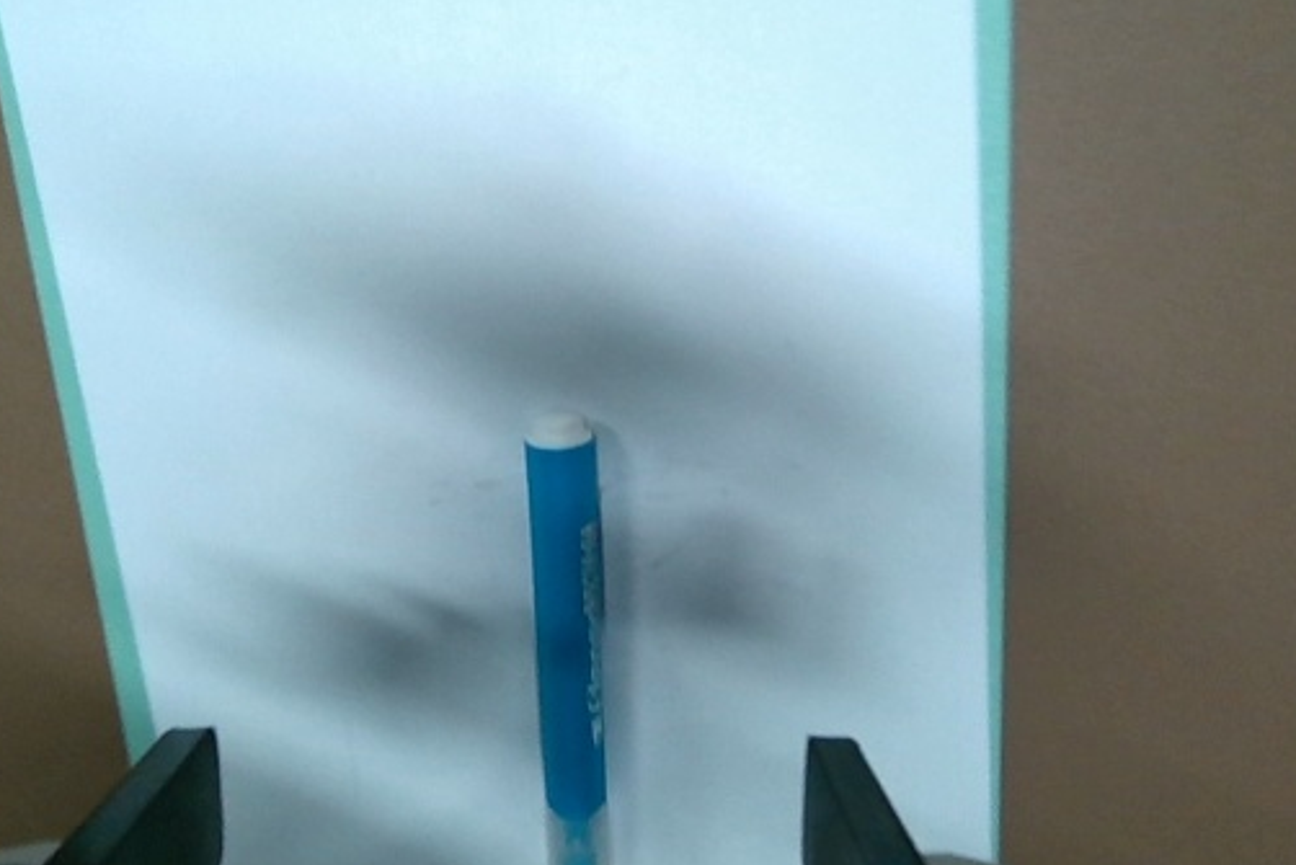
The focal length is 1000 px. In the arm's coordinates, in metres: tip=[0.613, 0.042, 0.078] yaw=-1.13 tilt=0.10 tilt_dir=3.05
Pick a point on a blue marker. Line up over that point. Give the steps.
Blue marker: at (569, 651)
Spot straight below the gripper: (551, 597)
Error right in the picture ~ 0.003 m
Error up in the picture ~ -0.014 m
Picture right, in the arm's axes = (cos(yaw), sin(yaw)) = (cos(-1.13), sin(-1.13)) = (0.427, -0.904)
Picture up, in the arm's axes = (-sin(yaw), cos(yaw)) = (0.904, 0.427)
Move = error right * picture right + error up * picture up = 0.003 * (0.427, -0.904) + (-0.014) * (0.904, 0.427) = (-0.011, -0.009) m
New position = tip + move = (0.613, 0.042) + (-0.011, -0.009) = (0.602, 0.033) m
Distance to move = sqrt((-0.011)**2 + (-0.009)**2) = 0.014 m
Lined up before moving (within 0.02 m)? 0.014 < 0.02, so yes
